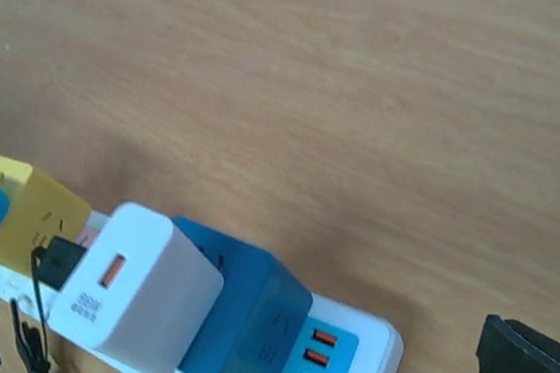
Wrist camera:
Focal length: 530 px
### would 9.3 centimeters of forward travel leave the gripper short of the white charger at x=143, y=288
Nope

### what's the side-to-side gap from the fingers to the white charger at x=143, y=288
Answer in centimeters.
3 centimeters to the left

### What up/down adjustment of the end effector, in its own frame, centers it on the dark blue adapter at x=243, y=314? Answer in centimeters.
7 centimeters down

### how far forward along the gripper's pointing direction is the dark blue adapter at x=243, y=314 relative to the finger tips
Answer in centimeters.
9 centimeters

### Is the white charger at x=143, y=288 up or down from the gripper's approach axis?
Down

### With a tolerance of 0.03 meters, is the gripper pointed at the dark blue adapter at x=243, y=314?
Nope

